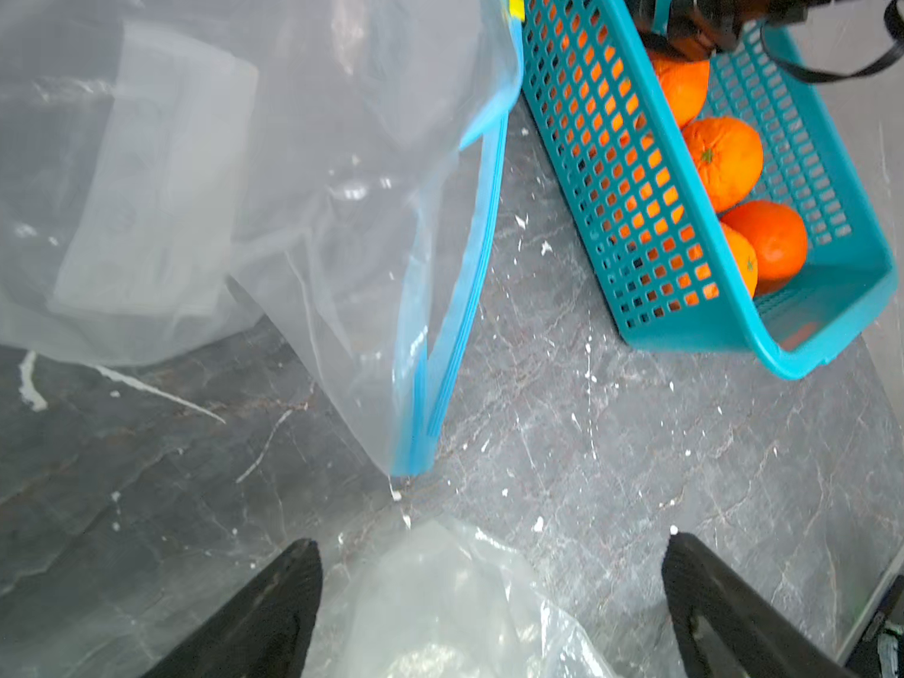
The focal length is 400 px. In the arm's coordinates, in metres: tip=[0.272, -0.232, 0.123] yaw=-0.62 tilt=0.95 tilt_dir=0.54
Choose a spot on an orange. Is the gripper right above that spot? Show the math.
Orange: at (726, 146)
Going straight down, the gripper lands at: (381, 535)
Gap right in the picture: about 0.220 m
Gap up in the picture: about 0.251 m
Picture right, in the arm's axes = (cos(yaw), sin(yaw)) = (cos(-0.62), sin(-0.62)) = (0.814, -0.581)
Picture up, in the arm's axes = (-sin(yaw), cos(yaw)) = (0.581, 0.814)
Move = gap right * picture right + gap up * picture up = 0.220 * (0.814, -0.581) + 0.251 * (0.581, 0.814) = (0.325, 0.076) m
New position = tip + move = (0.272, -0.232) + (0.325, 0.076) = (0.597, -0.156) m
Length of the move = sqrt(0.325^2 + 0.076^2) = 0.334 m
Lined up (within 0.02 m)? 0.334 >= 0.02, so no
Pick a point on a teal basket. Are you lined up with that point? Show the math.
Teal basket: at (667, 272)
Going straight down, the gripper lands at: (381, 535)
Gap right in the picture: about 0.136 m
Gap up in the picture: about 0.129 m
Picture right, in the arm's axes = (cos(yaw), sin(yaw)) = (cos(-0.62), sin(-0.62)) = (0.814, -0.581)
Picture up, in the arm's axes = (-sin(yaw), cos(yaw)) = (0.581, 0.814)
Move = gap right * picture right + gap up * picture up = 0.136 * (0.814, -0.581) + 0.129 * (0.581, 0.814) = (0.186, 0.026) m
New position = tip + move = (0.272, -0.232) + (0.186, 0.026) = (0.458, -0.206) m
Length of the move = sqrt(0.186^2 + 0.026^2) = 0.188 m
Lined up (within 0.02 m)? 0.188 >= 0.02, so no
